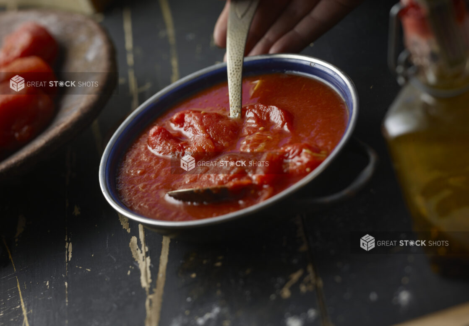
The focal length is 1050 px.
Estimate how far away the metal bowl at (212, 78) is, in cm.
72.7
